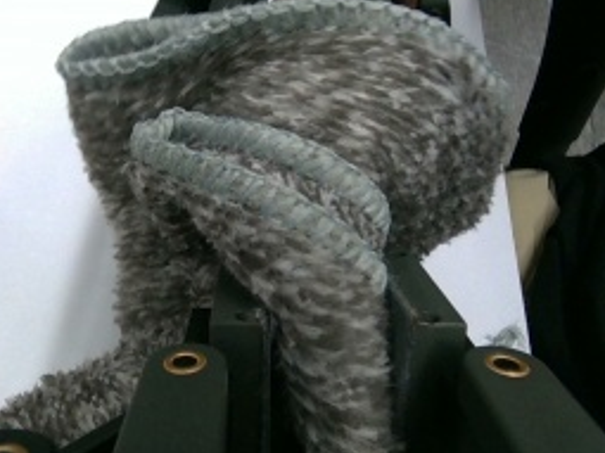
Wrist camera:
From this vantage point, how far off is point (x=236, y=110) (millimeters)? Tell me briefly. The distance from the camera to point (x=236, y=110) is 92 mm.
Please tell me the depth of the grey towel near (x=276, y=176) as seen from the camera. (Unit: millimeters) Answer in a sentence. The estimated depth of the grey towel near (x=276, y=176) from the camera is 82 mm.
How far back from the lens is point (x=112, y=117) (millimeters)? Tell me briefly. The distance from the camera to point (x=112, y=117) is 92 mm.
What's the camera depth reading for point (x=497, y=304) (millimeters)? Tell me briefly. Along the camera's viewing axis, point (x=497, y=304) is 260 mm out.
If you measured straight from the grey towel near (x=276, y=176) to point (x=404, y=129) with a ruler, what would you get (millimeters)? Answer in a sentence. In the real scene, the grey towel near (x=276, y=176) and point (x=404, y=129) are separated by 25 mm, point to point.
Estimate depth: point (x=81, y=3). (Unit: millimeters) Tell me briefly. The z-distance from the camera to point (x=81, y=3) is 334 mm.
